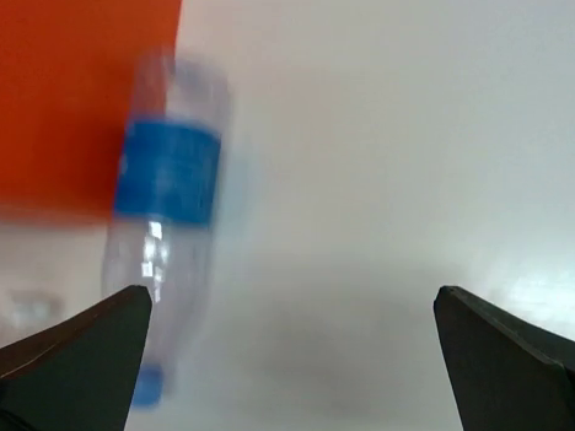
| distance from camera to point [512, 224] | 10.7 in. |
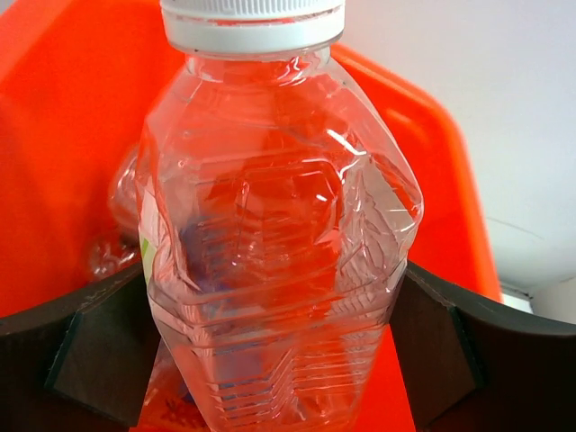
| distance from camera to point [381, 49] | 16.7 in. |
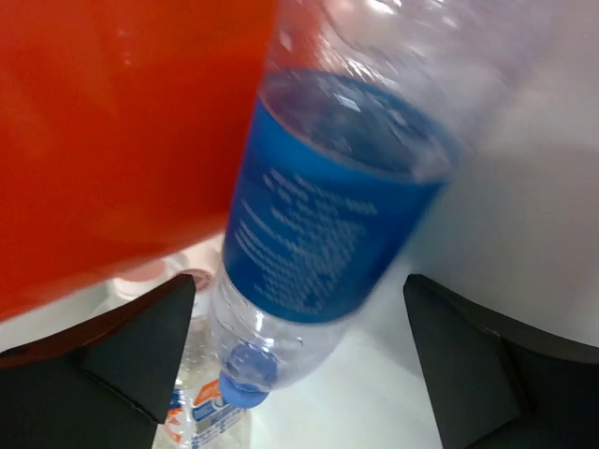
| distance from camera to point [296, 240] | 4.0 in. |
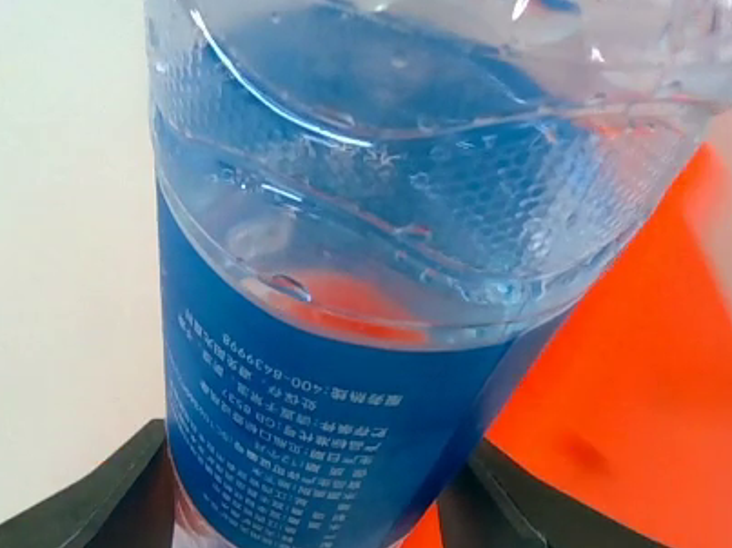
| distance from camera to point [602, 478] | 12.0 in. |
